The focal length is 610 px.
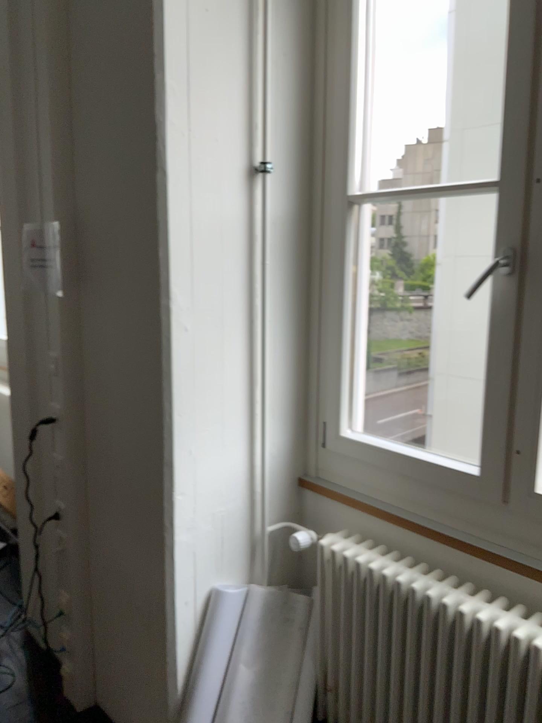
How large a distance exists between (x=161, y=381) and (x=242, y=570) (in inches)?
26.7

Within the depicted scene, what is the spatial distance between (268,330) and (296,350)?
0.14 meters

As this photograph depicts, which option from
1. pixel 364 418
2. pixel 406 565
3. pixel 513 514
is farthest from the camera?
pixel 364 418

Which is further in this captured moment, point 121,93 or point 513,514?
point 121,93

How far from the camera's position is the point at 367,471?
1.88 meters

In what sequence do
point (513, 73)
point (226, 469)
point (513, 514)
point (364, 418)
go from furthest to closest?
point (364, 418), point (226, 469), point (513, 514), point (513, 73)

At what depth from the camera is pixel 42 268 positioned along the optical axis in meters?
2.32

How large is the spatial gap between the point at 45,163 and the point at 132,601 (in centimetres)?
153

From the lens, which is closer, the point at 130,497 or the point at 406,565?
the point at 406,565

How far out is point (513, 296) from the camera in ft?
4.75

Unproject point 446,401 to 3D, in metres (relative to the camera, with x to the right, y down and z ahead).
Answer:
(0.99, 0.27, 3.43)

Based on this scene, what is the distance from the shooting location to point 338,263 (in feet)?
6.31

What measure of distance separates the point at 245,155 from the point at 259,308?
1.42ft

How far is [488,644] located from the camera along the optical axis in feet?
4.69

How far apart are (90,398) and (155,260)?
25.0 inches

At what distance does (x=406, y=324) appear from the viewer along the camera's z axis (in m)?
2.31

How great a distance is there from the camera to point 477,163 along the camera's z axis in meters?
1.77

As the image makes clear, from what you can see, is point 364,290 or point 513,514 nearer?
point 513,514

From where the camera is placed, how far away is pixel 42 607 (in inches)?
102

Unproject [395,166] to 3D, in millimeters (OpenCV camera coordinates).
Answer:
(438, -653, 2125)

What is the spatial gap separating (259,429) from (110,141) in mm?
973

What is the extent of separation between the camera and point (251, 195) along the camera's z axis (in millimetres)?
1736

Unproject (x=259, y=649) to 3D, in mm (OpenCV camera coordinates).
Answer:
(-31, 897, 1844)
